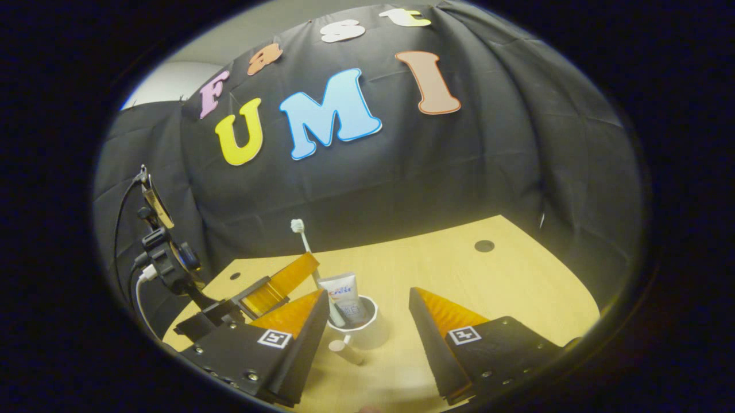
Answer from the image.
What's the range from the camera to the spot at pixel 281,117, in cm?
55.5 cm.

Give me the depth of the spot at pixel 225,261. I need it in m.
0.736 m.

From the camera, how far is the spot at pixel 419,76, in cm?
43.0 cm.

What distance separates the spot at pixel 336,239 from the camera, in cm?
66.6 cm.

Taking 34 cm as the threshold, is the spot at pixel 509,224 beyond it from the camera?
Yes.

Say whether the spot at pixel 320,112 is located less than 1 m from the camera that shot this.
Yes.

